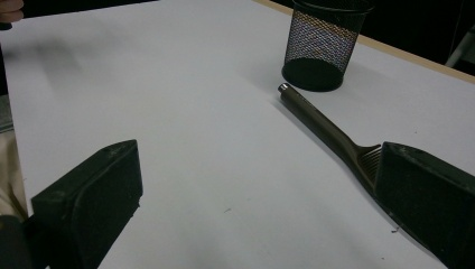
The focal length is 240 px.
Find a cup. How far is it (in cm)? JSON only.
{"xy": [327, 19], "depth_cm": 24.9}
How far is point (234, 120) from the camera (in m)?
0.261
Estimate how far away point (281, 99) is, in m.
0.277
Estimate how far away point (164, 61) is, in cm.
35.4
